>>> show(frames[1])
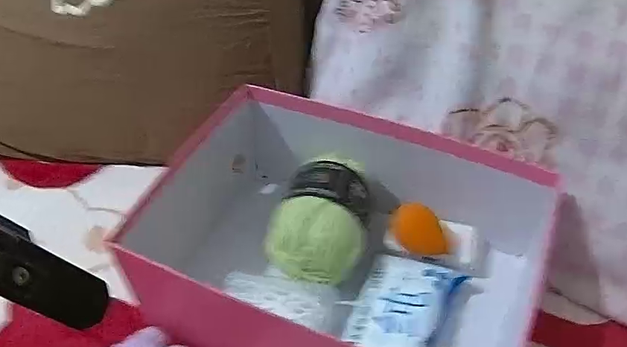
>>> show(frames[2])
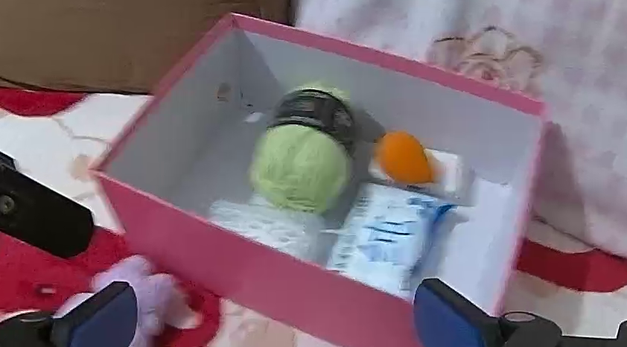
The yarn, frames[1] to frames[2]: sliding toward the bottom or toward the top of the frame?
toward the top

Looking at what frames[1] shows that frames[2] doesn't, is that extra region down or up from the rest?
up

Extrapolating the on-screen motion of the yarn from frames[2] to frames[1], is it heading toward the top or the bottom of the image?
the bottom

